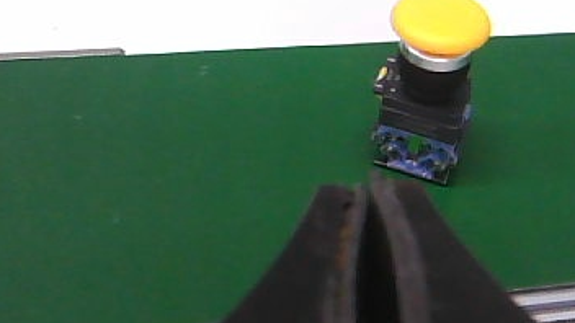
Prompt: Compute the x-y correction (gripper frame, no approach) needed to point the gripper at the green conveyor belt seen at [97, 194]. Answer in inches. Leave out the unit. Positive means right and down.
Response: [-4.0, 3.6]

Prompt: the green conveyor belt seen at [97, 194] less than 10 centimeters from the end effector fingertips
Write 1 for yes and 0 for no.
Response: 0

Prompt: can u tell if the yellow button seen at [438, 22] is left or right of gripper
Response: right

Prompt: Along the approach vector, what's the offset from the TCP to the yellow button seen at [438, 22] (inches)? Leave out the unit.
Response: 7.8

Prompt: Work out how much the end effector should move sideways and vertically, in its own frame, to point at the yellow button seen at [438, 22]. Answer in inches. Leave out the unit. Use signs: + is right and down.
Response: [1.3, 1.0]

